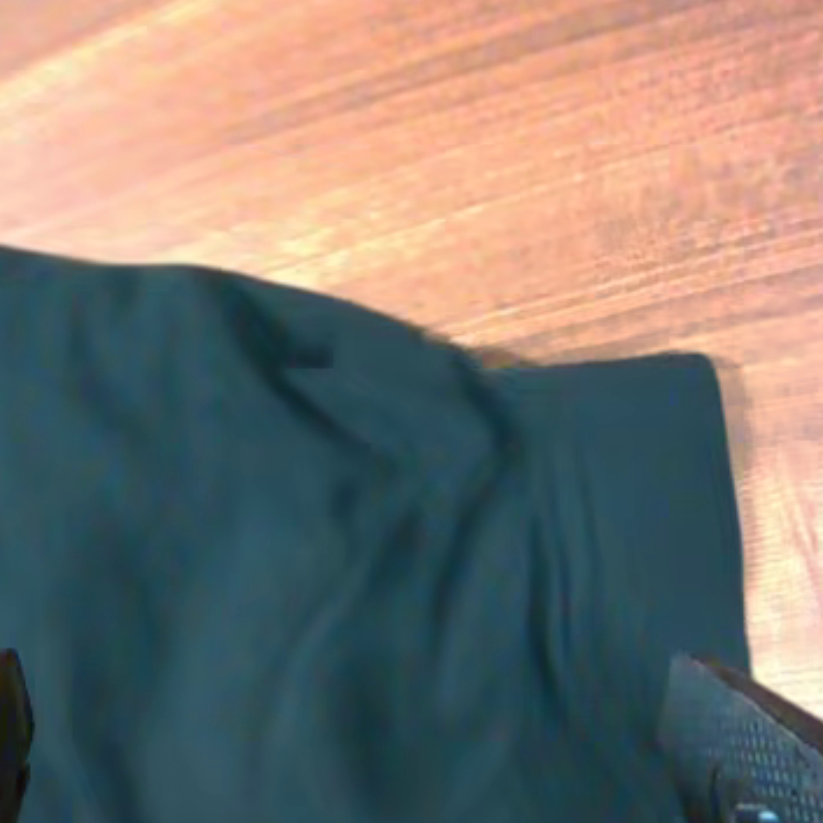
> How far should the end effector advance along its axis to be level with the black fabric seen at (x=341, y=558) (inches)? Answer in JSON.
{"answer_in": 5.9}
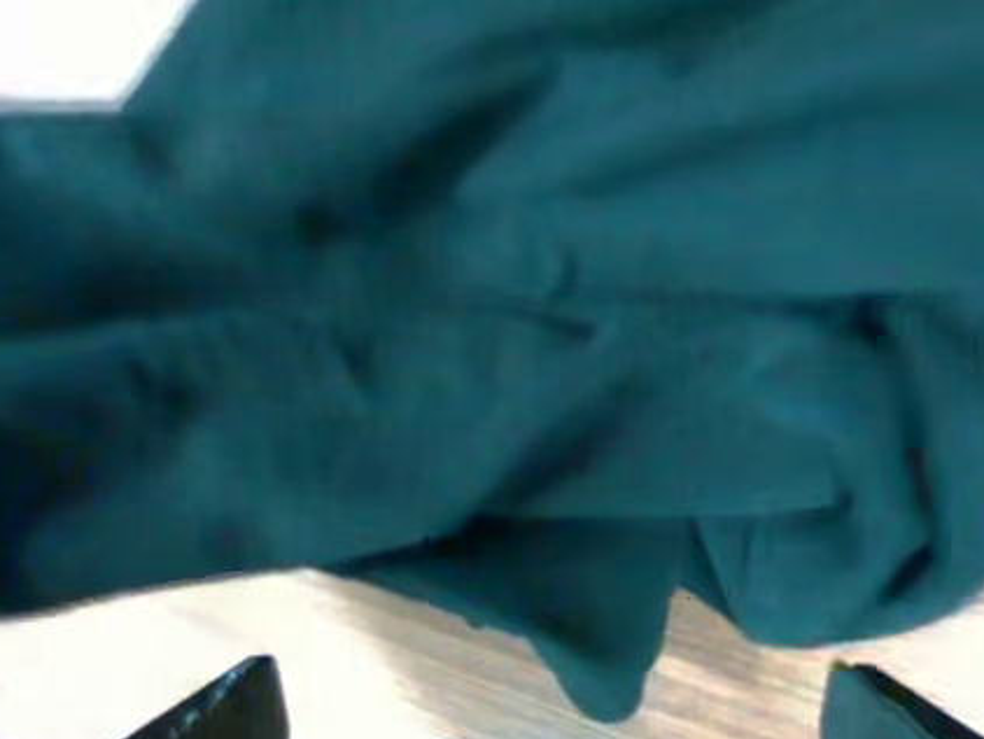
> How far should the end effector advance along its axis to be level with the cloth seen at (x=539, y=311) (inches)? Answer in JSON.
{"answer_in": 5.2}
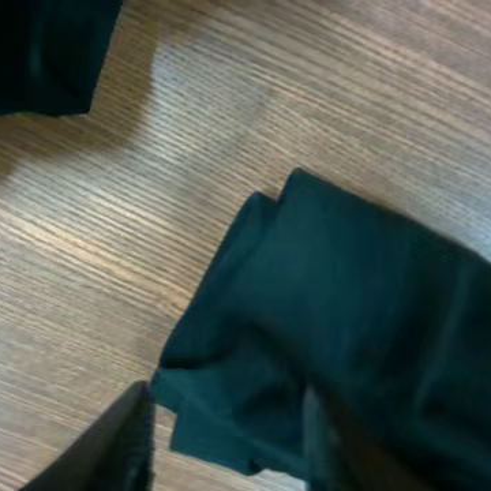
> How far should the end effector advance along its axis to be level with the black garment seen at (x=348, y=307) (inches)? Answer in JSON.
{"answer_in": 3.2}
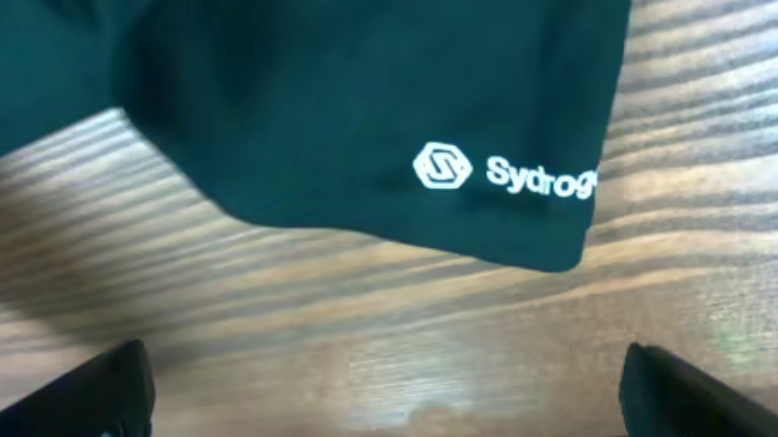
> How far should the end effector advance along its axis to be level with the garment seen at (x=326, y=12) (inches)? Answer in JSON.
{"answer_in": 4.7}
